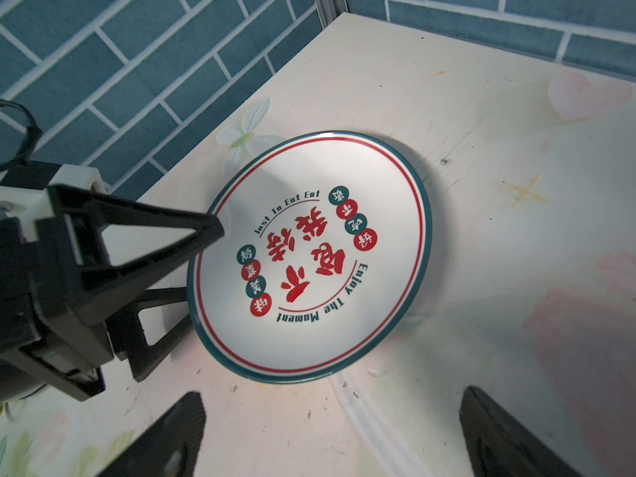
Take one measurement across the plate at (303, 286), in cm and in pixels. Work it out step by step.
Actual span ≈ 19.3 cm
Opposite edges: (265, 382), (355, 133)
Apparent span = sqrt((355 - 265)^2 + (382 - 133)^2) = 265 px
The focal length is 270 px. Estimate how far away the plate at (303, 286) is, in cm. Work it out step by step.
Depth = focal length * actual span / apparent span = 270 * 19.3 / 265 = 19.7 cm
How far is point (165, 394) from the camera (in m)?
0.220
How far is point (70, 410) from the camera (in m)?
0.245
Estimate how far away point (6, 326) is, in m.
0.109
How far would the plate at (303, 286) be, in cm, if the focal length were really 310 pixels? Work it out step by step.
Depth = focal length * actual span / apparent span = 310 * 19.3 / 265 = 22.6 cm
